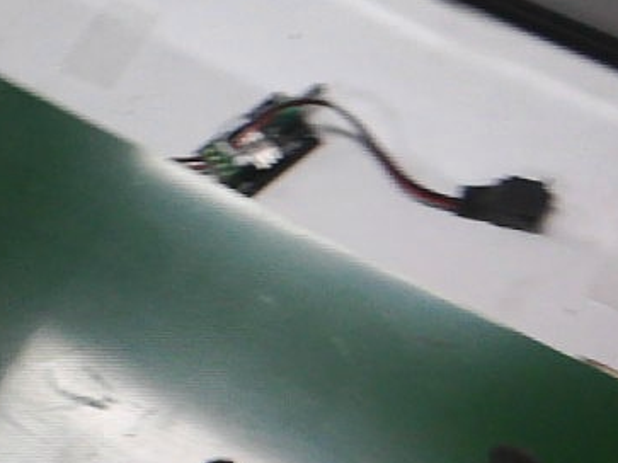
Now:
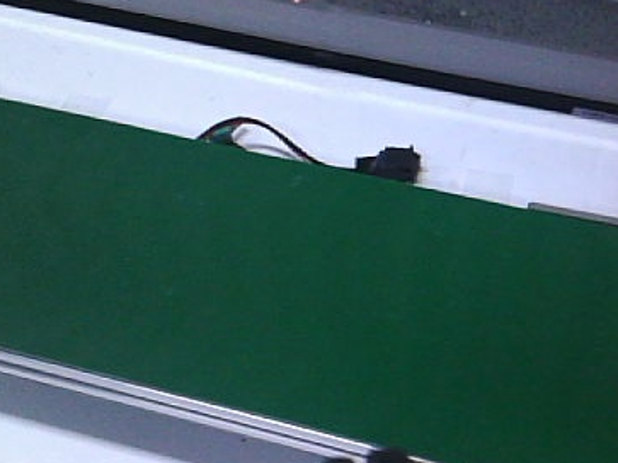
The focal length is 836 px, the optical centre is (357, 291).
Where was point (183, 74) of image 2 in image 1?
out of view
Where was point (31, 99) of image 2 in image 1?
out of view
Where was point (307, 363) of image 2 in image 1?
out of view
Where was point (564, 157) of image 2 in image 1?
out of view
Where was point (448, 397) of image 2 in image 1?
out of view
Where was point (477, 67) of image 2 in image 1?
out of view
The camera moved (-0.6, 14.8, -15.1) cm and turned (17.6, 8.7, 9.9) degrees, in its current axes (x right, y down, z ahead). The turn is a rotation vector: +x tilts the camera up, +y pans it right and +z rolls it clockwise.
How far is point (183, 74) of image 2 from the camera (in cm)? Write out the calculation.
Same point in image 1: out of view, so can't triangulate
Depth by eye ≈ 59.3 cm
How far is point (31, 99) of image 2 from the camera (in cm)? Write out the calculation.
Same point in image 1: out of view, so can't triangulate
Depth by eye ≈ 58.0 cm
